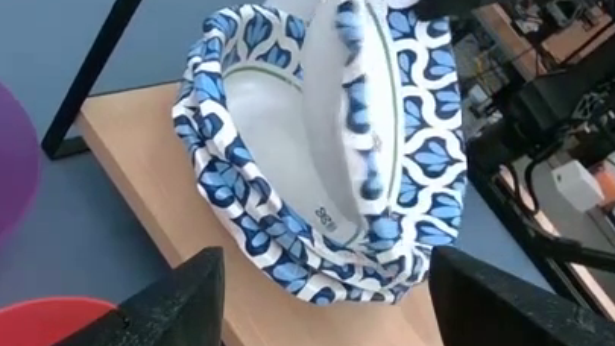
On which side of the red bowl seen at column 25, row 328 do the gripper's jaws appear in the photo, left or right?
right

In the direction the gripper is pointing, would moving 1.6 in take the fingertips beyond the red bowl seen at column 25, row 328?
no

